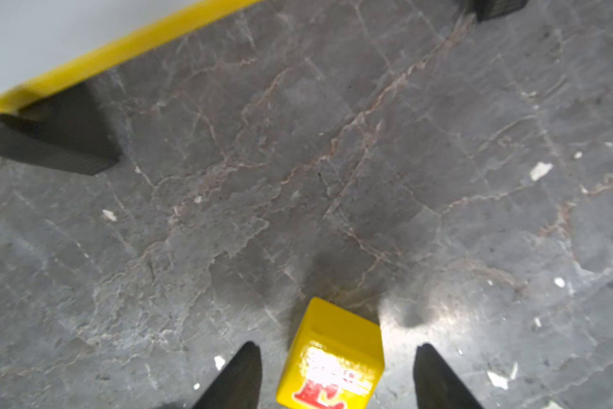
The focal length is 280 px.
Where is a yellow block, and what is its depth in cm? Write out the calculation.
Location: (335, 360)
Edge pixels: (291, 347), (375, 385)
Size in pixels = sqrt((375 - 291)**2 + (385 - 347)**2) = 92 px
True size ~ 2.9 cm
Depth = focal length * true size / size in pixels = 280 * 2.9 / 92 = 8.8 cm
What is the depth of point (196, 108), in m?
0.10
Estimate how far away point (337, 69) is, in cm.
8.9
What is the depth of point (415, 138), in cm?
9.2
